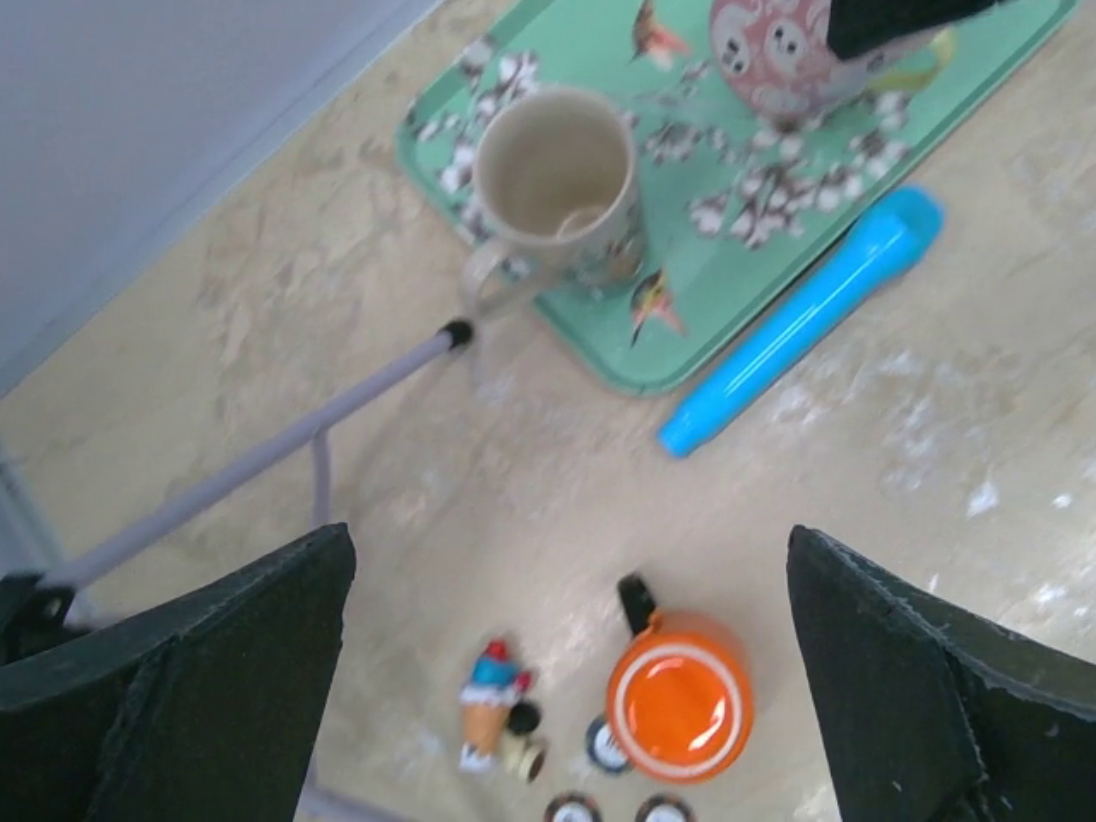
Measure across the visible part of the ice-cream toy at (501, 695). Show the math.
True size ≈ 7.9 cm
Endpoints: (501, 641), (501, 762)
Size in pixels = 762 − 641 = 121 px
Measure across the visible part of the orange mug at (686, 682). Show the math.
True size ≈ 7.6 cm
Endpoints: (612, 674), (750, 689)
Size in pixels = √((750 − 612)² + (689 − 674)²) = 139 px
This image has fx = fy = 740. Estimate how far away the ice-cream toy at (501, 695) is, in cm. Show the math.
Distance = focal length × true size / size in pixels = 740 × 7.9 / 121 = 48.3 cm
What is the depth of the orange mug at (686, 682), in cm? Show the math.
Distance = focal length × true size / size in pixels = 740 × 7.6 / 139 = 40.5 cm
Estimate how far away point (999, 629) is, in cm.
9.2
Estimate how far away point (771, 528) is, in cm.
49.3
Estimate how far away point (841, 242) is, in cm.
50.9
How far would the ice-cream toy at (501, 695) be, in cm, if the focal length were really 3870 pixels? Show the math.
Distance = focal length × true size / size in pixels = 3870 × 7.9 / 121 = 252.7 cm
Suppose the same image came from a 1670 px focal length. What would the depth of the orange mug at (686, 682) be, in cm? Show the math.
Distance = focal length × true size / size in pixels = 1670 × 7.6 / 139 = 91.3 cm
